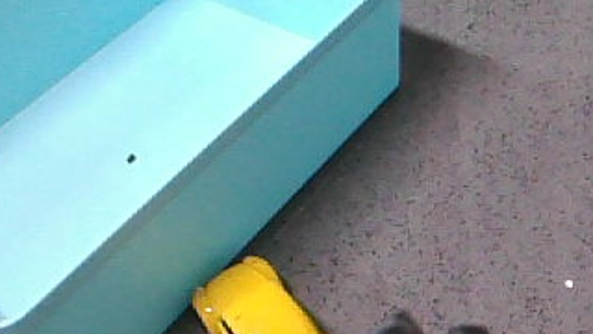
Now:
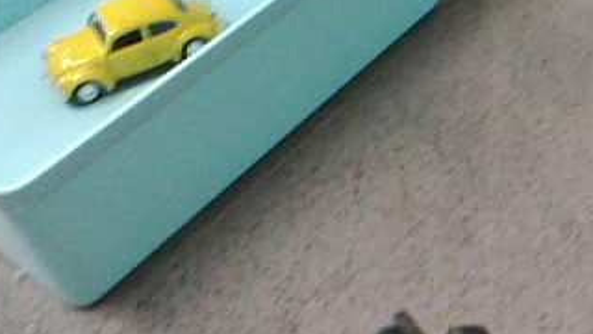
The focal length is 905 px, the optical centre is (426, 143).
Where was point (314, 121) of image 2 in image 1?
[289, 210]
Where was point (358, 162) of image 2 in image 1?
[333, 249]
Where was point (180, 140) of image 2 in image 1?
[163, 251]
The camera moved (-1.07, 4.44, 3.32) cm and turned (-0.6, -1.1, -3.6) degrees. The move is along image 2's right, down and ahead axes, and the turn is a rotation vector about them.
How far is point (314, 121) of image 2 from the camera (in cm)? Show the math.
In image 1: (289, 210)
Lens distortion: small
Corrected for the turn = (289, 210) rotated by (0.6, 1.1, 3.6) degrees = (303, 192)
Disparity in y = 192 - 121 = 71 px
Pixels from centre = 192 - 143 = 49 px
Depth = (focal length × move down - pixels from centre × move ahead) / disparity = (905 × 4.44 - 49 × 3.32) / 71 = (4018.2 - 162.68) / 71 = 3855.52 / 71 = 54.3 cm
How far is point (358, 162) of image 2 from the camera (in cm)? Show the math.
In image 1: (333, 249)
Lens distortion: small
Corrected for the turn = (333, 249) rotated by (0.6, 1.1, 3.6) degrees = (344, 234)
Disparity in y = 234 - 162 = 72 px
Pixels from centre = 234 - 143 = 91 px
Depth = (focal length × move down - pixels from centre × move ahead) / disparity = (905 × 4.44 - 91 × 3.32) / 72 = (4018.2 - 302.12) / 72 = 3716.08 / 72 = 51.6 cm
